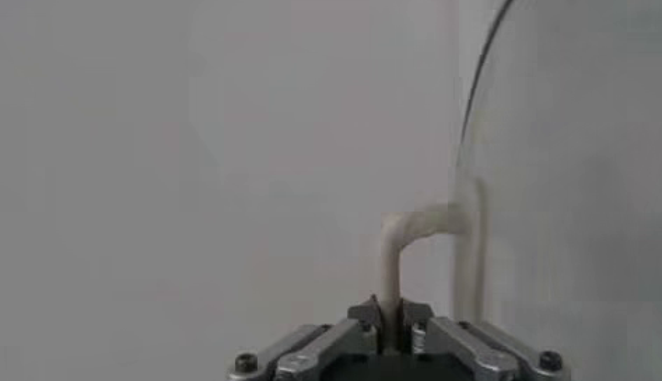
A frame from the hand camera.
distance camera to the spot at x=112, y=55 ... 48.6 cm.
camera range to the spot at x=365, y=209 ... 49.7 cm.
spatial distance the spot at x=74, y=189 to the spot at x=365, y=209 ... 30.7 cm.
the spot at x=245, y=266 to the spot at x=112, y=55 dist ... 25.6 cm.
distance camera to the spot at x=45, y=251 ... 50.6 cm.
